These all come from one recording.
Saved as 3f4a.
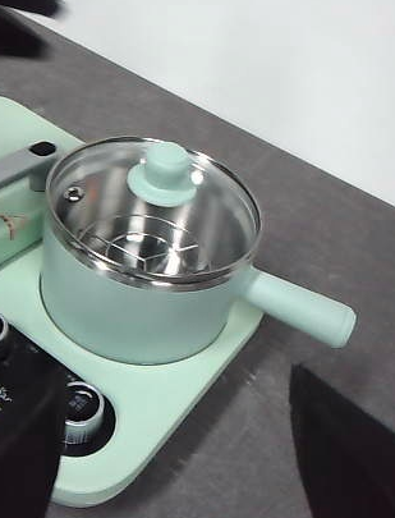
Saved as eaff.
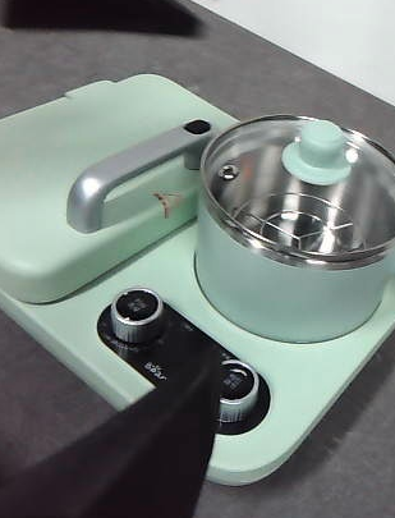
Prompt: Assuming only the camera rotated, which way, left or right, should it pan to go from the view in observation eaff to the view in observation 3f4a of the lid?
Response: right

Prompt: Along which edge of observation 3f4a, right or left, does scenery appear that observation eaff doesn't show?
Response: right

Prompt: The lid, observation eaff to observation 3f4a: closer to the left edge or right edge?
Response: left edge

